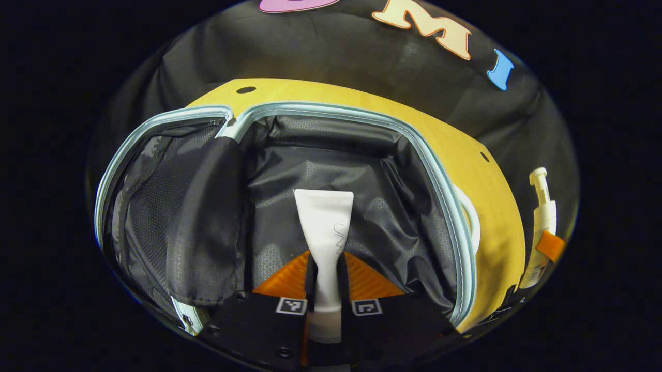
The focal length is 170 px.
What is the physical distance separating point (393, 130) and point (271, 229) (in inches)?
8.04

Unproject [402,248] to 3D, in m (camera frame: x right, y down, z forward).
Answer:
(0.084, 0.079, 0.170)

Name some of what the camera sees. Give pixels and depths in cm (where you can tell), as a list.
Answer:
- tabletop (491,181)
- bottle (540,222)
- suitcase (439,171): 15.5 cm

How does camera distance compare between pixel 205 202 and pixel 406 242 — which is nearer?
pixel 205 202

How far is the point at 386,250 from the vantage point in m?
0.169

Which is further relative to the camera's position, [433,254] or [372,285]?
[433,254]

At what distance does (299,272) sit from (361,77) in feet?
1.763

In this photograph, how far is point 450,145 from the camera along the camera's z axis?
1.225 ft

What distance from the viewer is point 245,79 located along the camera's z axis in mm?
389

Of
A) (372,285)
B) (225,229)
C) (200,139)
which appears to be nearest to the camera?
(372,285)

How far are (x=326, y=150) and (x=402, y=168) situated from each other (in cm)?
10.8

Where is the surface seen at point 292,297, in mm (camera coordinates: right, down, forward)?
(-21, 68, 71)

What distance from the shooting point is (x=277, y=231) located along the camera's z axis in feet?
0.531

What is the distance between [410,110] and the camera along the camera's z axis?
17.10 inches

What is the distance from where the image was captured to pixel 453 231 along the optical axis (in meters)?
0.126

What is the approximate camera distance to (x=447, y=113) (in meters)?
0.438

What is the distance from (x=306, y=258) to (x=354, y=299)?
0.211 feet

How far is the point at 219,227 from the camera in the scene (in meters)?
0.110
